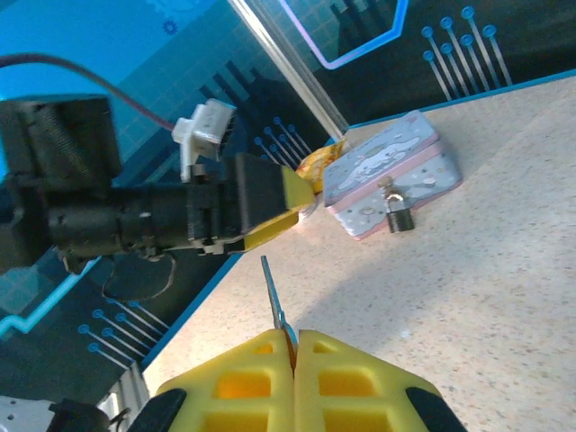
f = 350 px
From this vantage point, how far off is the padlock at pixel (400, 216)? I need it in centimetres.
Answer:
~45.9 centimetres
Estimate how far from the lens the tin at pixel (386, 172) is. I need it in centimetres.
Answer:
~45.3 centimetres
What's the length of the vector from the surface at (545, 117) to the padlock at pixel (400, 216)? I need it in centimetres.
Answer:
~22.3 centimetres
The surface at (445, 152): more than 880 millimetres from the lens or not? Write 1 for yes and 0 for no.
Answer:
0
